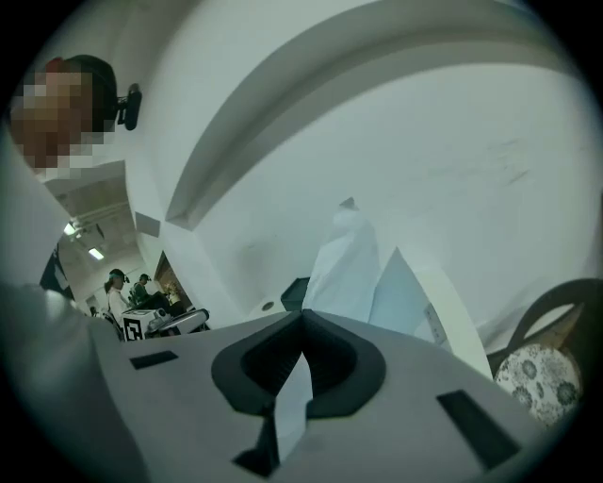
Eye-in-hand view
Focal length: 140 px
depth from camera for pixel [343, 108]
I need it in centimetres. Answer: 31.7 centimetres.
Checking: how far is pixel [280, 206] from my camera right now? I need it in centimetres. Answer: 52.4 centimetres.
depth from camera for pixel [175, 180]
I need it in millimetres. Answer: 527 millimetres.
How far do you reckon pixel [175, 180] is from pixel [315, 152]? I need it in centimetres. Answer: 66.3 centimetres.
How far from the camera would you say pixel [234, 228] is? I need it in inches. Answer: 26.9 inches.
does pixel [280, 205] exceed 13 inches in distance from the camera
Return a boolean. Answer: True
